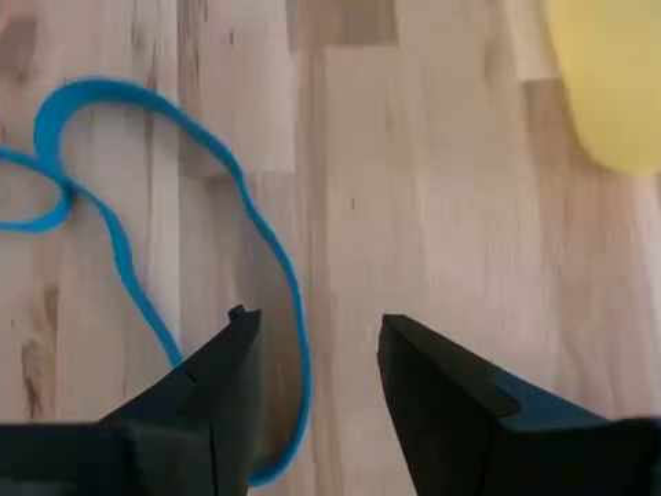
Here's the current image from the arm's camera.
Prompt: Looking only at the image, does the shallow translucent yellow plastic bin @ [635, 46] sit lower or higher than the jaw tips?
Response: Higher.

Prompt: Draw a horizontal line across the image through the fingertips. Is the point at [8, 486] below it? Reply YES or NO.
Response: YES.

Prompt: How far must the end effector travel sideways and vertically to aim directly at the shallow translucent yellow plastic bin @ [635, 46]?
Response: 0.092 m right, 0.066 m up.

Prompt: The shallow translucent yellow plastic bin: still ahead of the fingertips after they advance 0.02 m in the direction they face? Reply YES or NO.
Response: YES.

